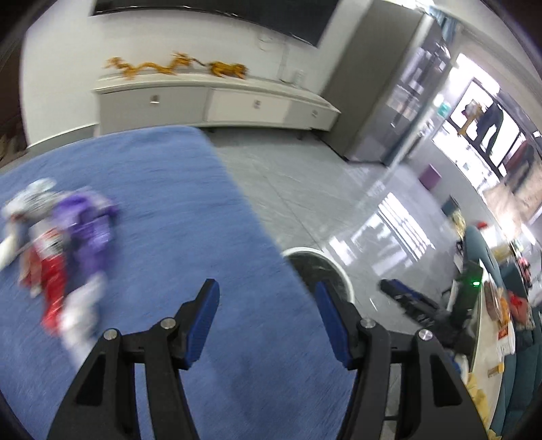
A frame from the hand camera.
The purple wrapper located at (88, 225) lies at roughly 6 inches from the camera.
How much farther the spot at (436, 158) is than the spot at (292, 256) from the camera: 79 inches.
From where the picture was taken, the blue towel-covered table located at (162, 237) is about 9 inches away.
